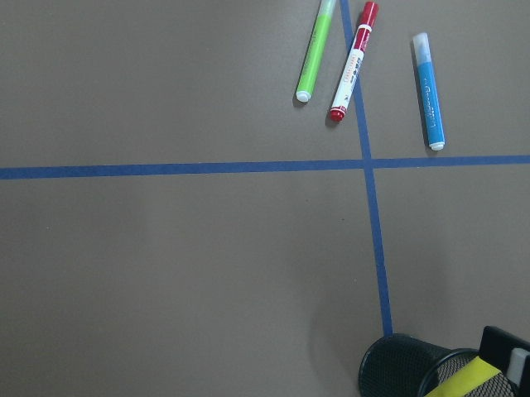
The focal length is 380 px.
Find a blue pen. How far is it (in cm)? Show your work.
Position in the image: (424, 62)
Edge pixels: (419, 33), (438, 149)
Size in the image = √((438 − 419)² + (149 − 33)²) = 118 px
Physical size ≈ 13.5 cm
Distance from the camera = focal length × physical size / size in the image = 380 × 13.5 / 118 = 43.5 cm
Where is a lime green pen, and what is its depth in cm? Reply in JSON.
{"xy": [311, 65], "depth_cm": 39.2}
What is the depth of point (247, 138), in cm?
37.8
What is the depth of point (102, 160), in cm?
34.7
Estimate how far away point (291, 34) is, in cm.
40.8
